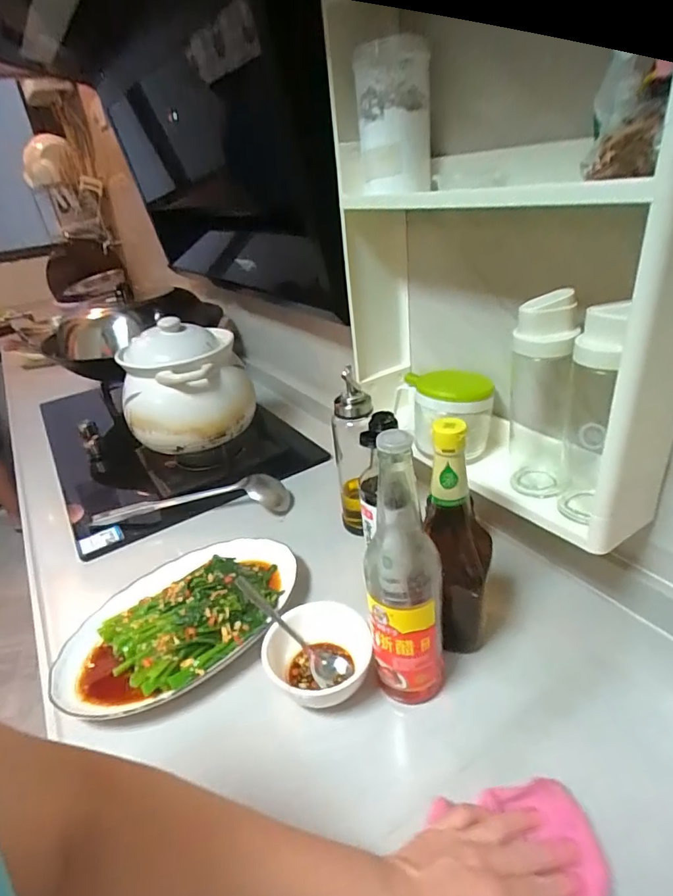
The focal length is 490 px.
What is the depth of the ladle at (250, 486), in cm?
80.7
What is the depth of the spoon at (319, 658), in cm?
53.9
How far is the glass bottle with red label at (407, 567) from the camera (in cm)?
44.6
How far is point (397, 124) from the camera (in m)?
0.476
